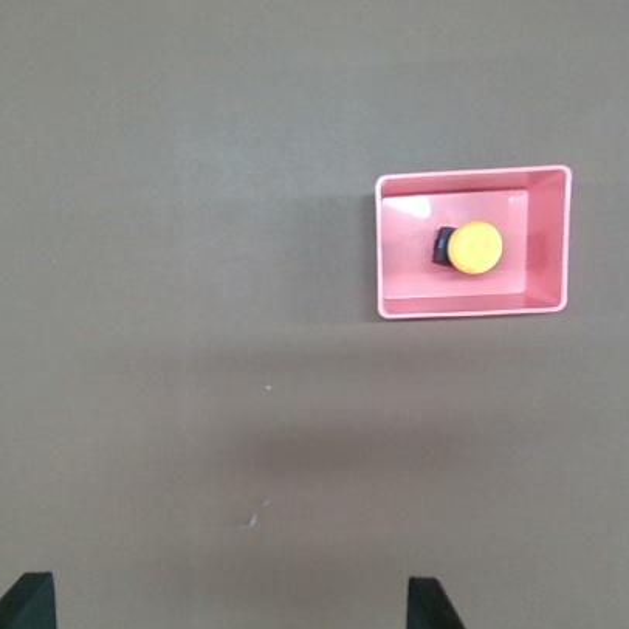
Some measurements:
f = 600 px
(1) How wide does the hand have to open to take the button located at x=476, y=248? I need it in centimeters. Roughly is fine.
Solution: 4
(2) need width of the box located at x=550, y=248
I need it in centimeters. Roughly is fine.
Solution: 15
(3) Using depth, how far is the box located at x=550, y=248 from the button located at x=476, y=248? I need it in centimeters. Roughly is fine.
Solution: 8
